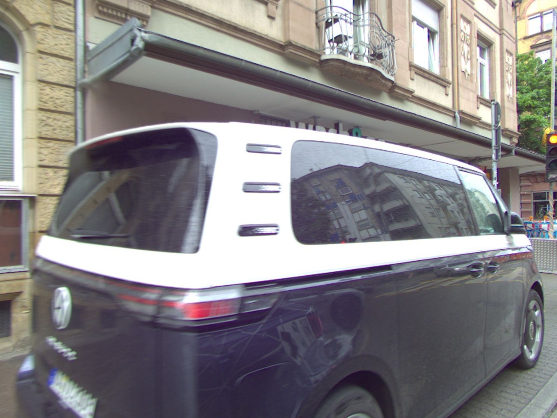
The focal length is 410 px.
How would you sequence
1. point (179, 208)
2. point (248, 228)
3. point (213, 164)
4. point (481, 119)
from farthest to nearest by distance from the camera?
point (481, 119) → point (248, 228) → point (213, 164) → point (179, 208)

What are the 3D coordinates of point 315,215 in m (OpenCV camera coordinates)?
(0.19, 0.03, 2.08)

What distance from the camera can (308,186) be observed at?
181 cm

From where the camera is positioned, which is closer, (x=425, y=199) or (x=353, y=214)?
(x=353, y=214)

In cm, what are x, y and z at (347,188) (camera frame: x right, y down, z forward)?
(34, -10, 201)

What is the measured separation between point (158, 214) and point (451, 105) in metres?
12.0

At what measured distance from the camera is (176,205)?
5.40 ft

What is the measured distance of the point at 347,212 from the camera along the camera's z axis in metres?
2.34

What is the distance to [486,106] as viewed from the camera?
45.8ft

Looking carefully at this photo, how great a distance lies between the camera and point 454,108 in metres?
12.0

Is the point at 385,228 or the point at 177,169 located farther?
the point at 385,228

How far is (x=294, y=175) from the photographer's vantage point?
175cm

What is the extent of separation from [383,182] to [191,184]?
116 cm

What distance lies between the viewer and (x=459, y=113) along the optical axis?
12.1 metres

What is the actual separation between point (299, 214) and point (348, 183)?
350mm

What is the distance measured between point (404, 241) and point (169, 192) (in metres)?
2.14

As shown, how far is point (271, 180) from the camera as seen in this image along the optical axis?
1.61 m

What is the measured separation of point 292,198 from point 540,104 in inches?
1318

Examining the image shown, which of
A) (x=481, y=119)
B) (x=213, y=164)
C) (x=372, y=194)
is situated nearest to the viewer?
(x=213, y=164)

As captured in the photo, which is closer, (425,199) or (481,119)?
(425,199)

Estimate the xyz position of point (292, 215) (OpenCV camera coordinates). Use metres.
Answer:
(0.08, 0.04, 2.24)

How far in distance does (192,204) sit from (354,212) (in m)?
1.03

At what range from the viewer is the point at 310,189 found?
186 centimetres
